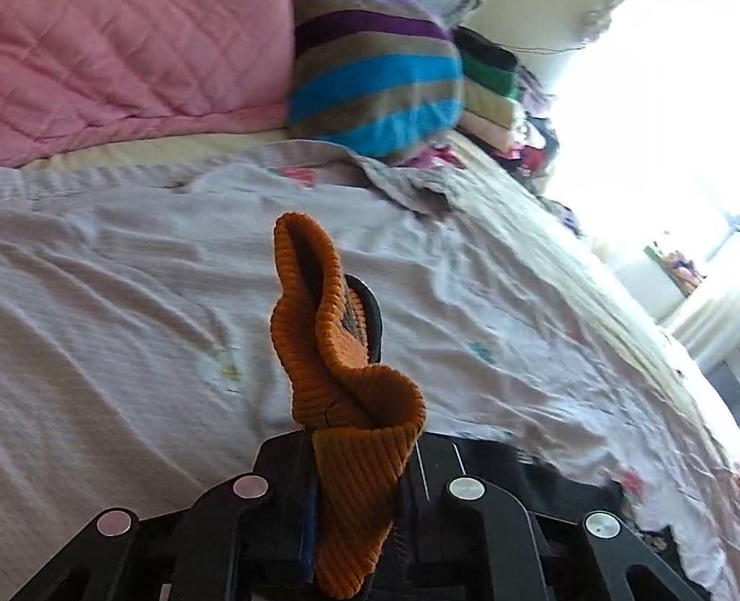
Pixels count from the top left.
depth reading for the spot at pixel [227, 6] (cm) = 39
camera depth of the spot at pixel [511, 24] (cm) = 229
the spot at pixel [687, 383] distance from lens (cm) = 123
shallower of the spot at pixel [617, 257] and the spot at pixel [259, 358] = spot at pixel [259, 358]
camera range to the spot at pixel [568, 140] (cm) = 251
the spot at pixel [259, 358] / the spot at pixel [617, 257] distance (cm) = 290
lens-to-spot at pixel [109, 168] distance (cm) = 30
